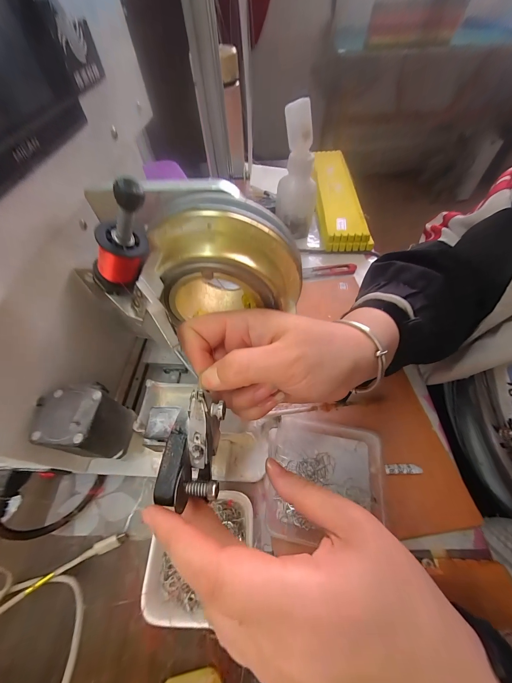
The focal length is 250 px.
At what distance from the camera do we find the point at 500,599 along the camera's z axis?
192mm

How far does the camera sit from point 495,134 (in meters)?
1.440

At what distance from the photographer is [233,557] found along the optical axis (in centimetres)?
10.6

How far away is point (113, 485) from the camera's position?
0.251 m

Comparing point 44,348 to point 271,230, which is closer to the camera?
point 271,230

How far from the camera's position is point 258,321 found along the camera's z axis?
0.160m

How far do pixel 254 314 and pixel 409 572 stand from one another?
6.29 inches

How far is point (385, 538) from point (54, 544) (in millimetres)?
291

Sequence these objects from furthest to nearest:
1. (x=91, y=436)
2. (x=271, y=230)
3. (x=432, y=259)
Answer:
(x=432, y=259), (x=91, y=436), (x=271, y=230)

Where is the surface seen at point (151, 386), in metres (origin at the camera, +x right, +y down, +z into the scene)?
(-0.108, 0.046, 0.256)

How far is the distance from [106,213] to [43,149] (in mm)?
41

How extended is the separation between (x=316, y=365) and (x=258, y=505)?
0.174m

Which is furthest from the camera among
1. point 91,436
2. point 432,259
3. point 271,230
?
point 432,259

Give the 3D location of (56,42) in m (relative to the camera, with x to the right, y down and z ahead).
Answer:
(-0.122, -0.183, 0.152)

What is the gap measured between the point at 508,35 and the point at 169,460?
2040 mm

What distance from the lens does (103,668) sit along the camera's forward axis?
0.615ft

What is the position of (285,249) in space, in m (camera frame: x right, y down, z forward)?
(0.019, -0.059, 0.160)

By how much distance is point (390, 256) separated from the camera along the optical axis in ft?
0.831

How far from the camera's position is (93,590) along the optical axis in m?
0.209

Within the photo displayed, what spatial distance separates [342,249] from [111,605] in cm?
51.4

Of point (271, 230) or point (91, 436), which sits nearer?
point (271, 230)

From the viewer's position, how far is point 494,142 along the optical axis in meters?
1.462

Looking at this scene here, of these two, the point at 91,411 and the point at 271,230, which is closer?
the point at 271,230
